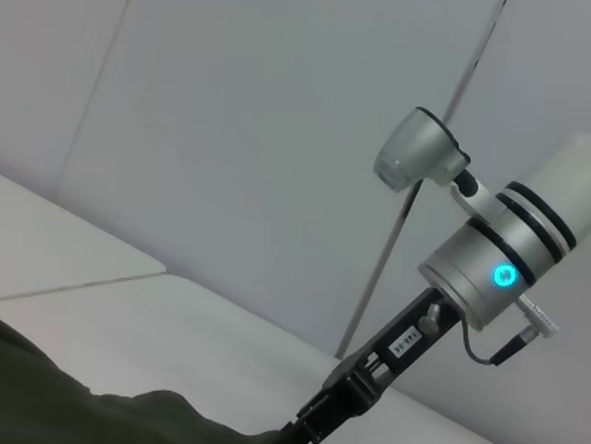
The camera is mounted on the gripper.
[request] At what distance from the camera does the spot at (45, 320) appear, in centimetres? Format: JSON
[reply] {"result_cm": 67.4}
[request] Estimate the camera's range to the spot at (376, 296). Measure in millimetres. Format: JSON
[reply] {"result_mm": 897}
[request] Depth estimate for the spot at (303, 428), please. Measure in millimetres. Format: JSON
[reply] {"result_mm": 572}
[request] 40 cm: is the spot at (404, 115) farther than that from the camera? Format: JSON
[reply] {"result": true}
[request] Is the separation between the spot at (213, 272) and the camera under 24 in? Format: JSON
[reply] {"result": false}
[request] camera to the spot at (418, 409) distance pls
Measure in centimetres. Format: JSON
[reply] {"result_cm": 86.7}
